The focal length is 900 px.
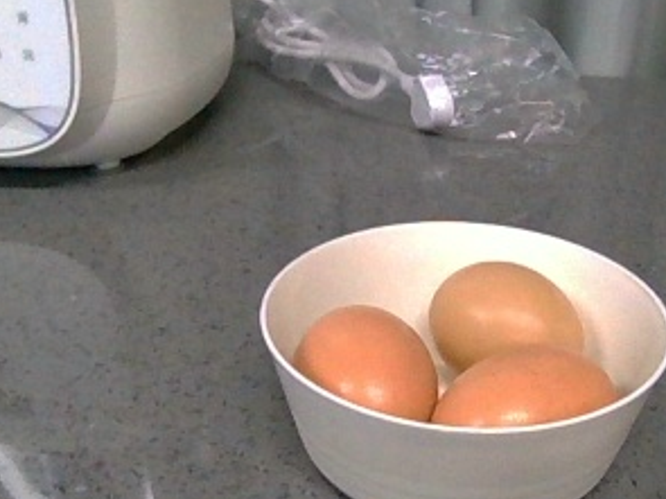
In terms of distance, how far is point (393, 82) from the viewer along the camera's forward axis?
568 millimetres

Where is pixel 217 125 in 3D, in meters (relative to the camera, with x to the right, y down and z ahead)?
(-0.070, -0.075, 0.564)

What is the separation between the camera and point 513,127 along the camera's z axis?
0.53m

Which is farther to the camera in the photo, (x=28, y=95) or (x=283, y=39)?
(x=283, y=39)

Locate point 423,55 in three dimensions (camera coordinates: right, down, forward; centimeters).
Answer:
(5.5, -11.5, 54.7)

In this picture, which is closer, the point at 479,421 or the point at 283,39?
the point at 479,421

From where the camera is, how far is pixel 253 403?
11.80 inches

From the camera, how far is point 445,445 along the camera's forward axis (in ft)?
0.70

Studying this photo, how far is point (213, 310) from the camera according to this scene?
356 mm

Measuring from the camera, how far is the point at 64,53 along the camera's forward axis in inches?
16.57

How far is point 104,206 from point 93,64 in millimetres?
68

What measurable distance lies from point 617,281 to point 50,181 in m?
0.31

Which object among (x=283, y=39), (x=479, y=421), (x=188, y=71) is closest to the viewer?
(x=479, y=421)

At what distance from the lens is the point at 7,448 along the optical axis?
0.919 ft

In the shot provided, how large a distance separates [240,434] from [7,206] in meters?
0.23

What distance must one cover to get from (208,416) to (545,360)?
0.373ft

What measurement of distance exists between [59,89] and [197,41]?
93 mm

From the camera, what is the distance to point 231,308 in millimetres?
358

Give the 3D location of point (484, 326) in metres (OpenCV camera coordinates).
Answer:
(0.047, 0.024, 0.275)

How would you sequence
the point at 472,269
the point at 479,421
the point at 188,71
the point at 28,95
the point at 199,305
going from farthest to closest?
1. the point at 188,71
2. the point at 28,95
3. the point at 199,305
4. the point at 472,269
5. the point at 479,421

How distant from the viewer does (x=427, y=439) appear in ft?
0.70

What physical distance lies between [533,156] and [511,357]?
29.2 cm

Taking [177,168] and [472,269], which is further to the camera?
[177,168]
